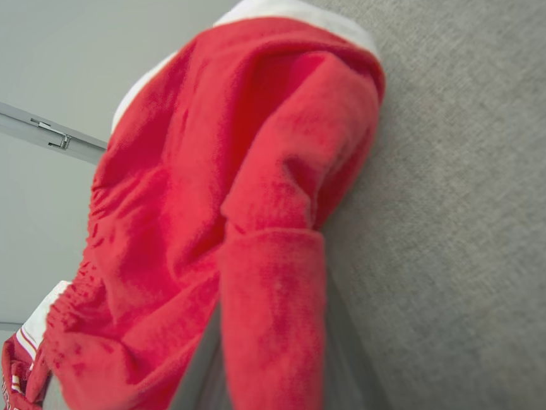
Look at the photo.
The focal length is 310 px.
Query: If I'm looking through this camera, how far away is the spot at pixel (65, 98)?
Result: Approx. 570 mm
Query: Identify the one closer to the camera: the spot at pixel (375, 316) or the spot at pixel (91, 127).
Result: The spot at pixel (375, 316)
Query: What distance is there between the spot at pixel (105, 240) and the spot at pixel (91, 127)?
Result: Approx. 620 mm
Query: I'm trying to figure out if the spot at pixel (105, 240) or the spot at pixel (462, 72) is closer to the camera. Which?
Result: The spot at pixel (462, 72)
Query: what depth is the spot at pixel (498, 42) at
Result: Approx. 85 mm
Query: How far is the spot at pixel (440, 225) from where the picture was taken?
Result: Approx. 85 mm
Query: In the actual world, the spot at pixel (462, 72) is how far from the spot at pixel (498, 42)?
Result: Approx. 11 mm
